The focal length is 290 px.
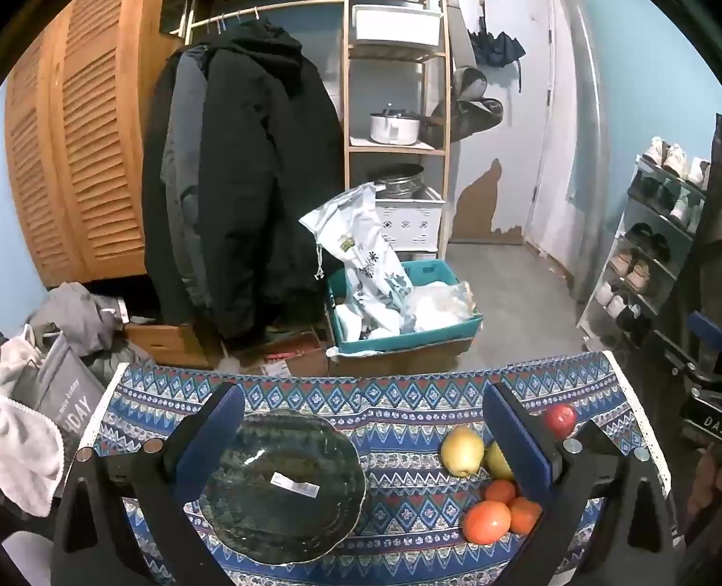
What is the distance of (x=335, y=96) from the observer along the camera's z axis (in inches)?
34.10

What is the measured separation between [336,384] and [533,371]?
39.2 centimetres

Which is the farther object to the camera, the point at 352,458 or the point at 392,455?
the point at 392,455

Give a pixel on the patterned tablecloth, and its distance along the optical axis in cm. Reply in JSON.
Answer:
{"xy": [401, 406], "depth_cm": 45.1}

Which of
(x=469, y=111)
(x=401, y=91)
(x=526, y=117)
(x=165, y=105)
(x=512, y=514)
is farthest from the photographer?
(x=526, y=117)

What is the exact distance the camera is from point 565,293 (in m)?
1.379

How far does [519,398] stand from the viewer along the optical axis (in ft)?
1.510

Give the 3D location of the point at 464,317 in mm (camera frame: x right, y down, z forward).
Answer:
(252, 59, 672)

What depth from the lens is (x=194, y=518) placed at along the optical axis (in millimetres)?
280

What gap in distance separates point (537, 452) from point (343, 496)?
0.362 metres

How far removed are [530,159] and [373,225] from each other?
1.482 meters

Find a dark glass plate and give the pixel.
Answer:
(279, 491)

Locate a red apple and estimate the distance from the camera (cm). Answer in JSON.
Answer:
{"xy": [560, 419], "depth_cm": 37.2}

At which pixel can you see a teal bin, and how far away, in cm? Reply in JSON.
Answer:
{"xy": [401, 307], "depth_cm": 69.3}

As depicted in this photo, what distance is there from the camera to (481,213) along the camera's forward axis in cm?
170.1

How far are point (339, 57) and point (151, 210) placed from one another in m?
0.812

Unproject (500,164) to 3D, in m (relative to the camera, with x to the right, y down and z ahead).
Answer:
(0.856, -0.797, 1.505)

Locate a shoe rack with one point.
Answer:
(646, 246)

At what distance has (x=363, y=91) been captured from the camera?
2.830ft

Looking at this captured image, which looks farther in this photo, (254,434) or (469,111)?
(469,111)

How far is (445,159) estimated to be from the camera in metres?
0.749

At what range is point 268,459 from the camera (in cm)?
38.6
